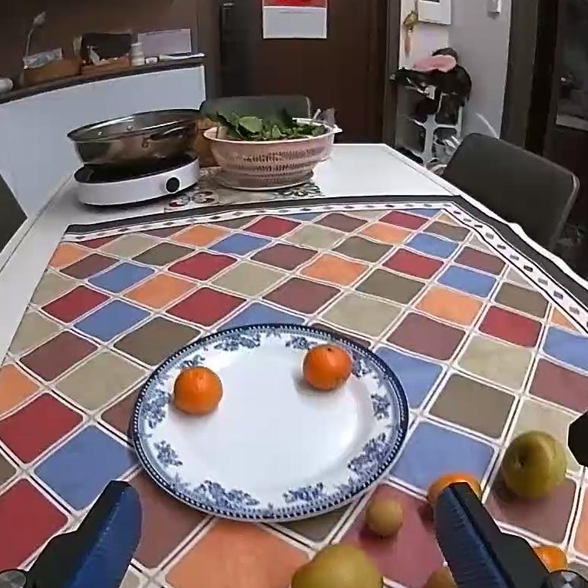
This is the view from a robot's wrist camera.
**Estimate the distance from the camera to the induction cooker. (Unit: inches)**
30.6 in.

**Estimate the distance from the camera to the blue-and-white plate. (Unit: inches)**
13.4 in.

**Let's figure out how wide the blue-and-white plate is. (Unit: inches)**
8.7 in.

